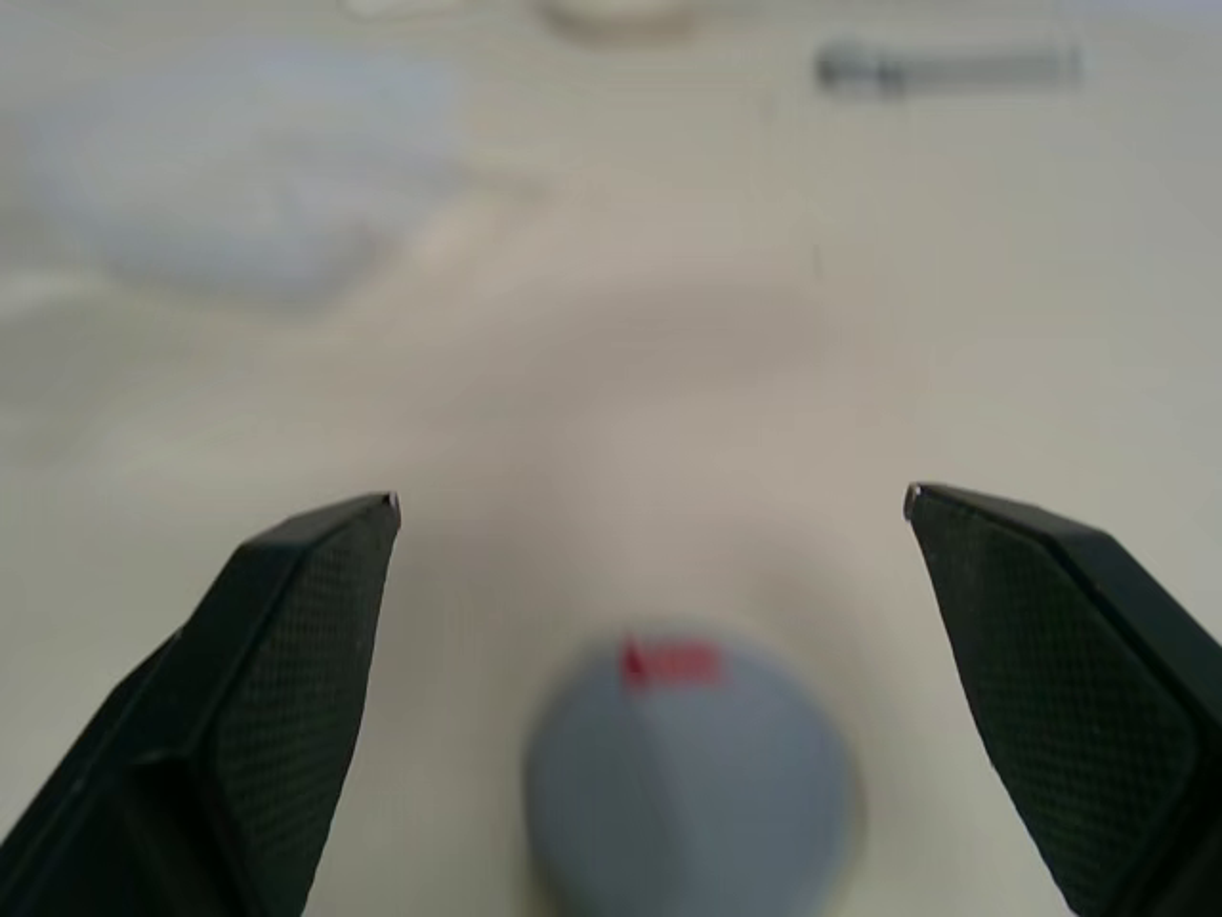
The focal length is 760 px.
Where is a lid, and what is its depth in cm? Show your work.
Pixel: (686, 788)
Edges: (524, 773), (854, 773)
Apparent size = 854 - 524 = 330 px
Real size ≈ 5.1 cm
Distance = focal length × real size / apparent size = 760 × 5.1 / 330 = 11.7 cm
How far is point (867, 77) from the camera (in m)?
0.433
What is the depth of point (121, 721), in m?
0.057
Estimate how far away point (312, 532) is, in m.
0.078
